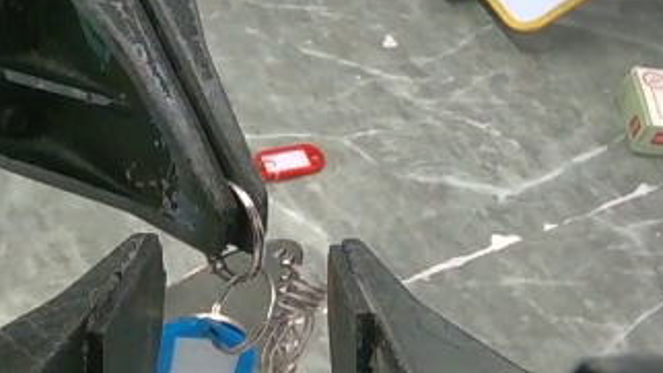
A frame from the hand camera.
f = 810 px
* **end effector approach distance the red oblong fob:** 24.6 centimeters
